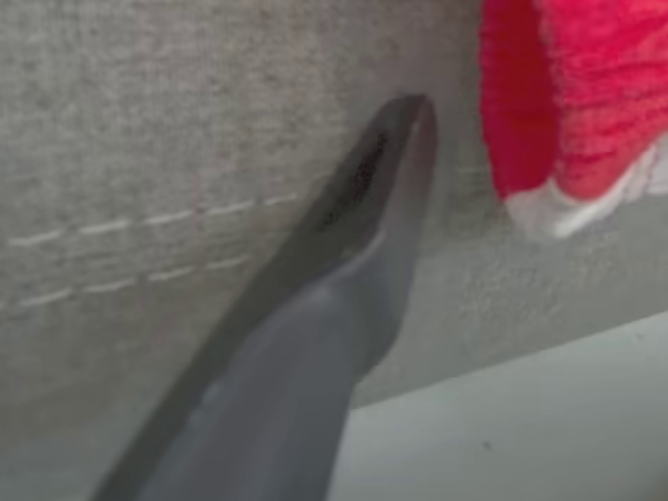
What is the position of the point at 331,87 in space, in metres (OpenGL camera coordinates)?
(0.000, 0.019, -0.096)

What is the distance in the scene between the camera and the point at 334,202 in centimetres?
8.8

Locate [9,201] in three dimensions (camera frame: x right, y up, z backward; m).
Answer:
(-0.030, 0.005, -0.089)

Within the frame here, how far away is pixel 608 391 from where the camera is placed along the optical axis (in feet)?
1.59

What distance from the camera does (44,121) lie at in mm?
88

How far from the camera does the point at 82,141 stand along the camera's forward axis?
0.294 feet

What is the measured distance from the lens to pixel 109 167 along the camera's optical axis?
9.1 cm

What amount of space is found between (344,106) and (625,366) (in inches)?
17.29

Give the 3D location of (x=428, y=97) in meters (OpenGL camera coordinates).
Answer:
(0.011, 0.018, -0.097)

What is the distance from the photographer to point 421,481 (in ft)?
1.46

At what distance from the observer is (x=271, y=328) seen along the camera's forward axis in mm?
77

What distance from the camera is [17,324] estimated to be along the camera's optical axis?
0.314 feet

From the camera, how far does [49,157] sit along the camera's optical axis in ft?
0.29

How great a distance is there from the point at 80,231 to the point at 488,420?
1.294 ft
